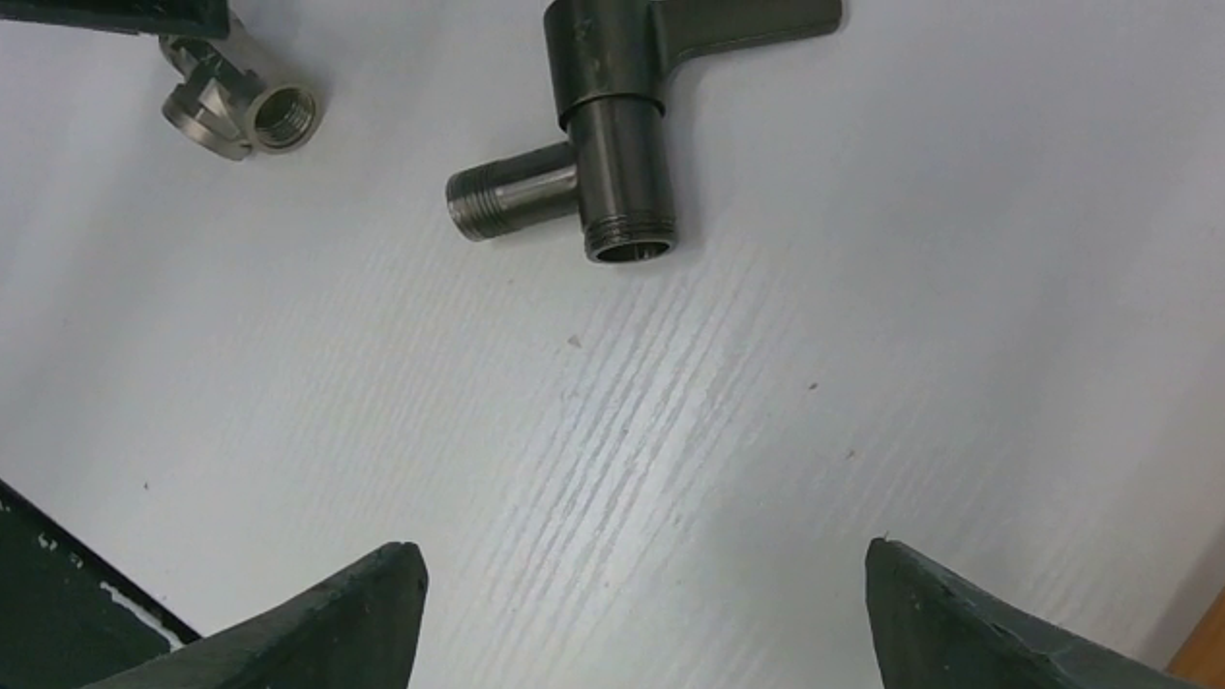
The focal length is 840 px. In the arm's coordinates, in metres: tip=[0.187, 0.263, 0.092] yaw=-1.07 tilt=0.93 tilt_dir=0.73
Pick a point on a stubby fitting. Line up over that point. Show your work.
Stubby fitting: at (240, 107)
Spot straight below the gripper: (734, 526)
Offset right in the picture: about -0.144 m
Offset up in the picture: about 0.124 m
Picture right, in the arm's axes = (cos(yaw), sin(yaw)) = (cos(-1.07), sin(-1.07)) = (0.480, -0.877)
Picture up, in the arm's axes = (-sin(yaw), cos(yaw)) = (0.877, 0.480)
Move = offset right * picture right + offset up * picture up = -0.144 * (0.480, -0.877) + 0.124 * (0.877, 0.480) = (0.040, 0.186) m
New position = tip + move = (0.187, 0.263) + (0.040, 0.186) = (0.227, 0.449) m
Distance to move = sqrt(0.040^2 + 0.186^2) = 0.190 m
Lined up before moving (within 0.02 m)? 0.190 >= 0.02, so no
